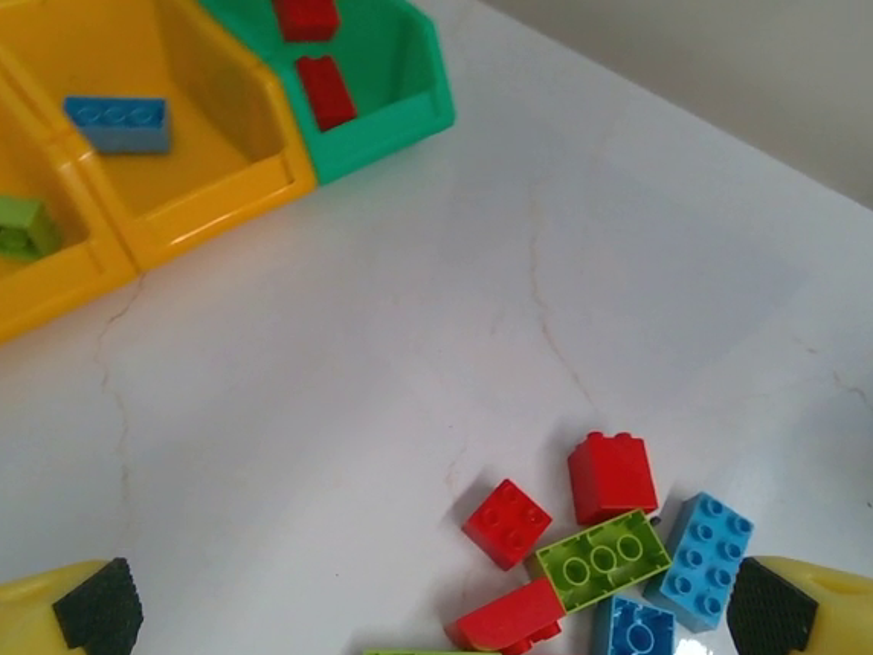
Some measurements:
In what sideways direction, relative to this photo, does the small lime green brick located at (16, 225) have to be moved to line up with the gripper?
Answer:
right
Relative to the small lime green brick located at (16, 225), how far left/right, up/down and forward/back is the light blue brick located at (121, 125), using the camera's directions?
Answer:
2.5 cm to the right / 7.9 cm up / 6.3 cm forward
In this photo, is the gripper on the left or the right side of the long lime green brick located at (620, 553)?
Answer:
left
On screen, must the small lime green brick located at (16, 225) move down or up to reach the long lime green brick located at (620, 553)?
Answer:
down
